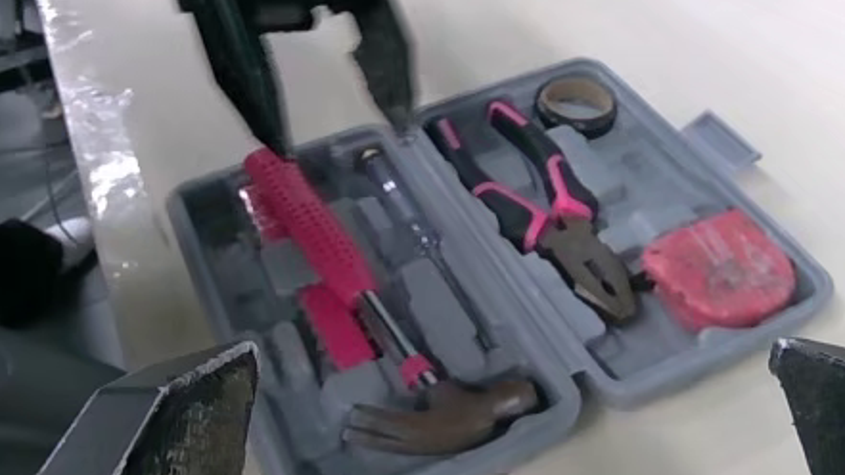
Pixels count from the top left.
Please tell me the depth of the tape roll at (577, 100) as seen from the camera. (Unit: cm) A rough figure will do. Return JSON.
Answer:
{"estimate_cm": 39}
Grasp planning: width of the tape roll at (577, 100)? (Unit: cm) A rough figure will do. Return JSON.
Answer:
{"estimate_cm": 4}
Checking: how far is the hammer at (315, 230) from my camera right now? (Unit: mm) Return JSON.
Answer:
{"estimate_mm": 334}
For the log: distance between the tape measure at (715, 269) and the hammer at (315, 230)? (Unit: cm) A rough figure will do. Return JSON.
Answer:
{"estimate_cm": 17}
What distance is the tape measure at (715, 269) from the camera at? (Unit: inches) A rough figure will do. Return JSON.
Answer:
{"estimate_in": 12}
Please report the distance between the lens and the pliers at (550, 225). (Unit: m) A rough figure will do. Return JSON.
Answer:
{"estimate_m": 0.34}
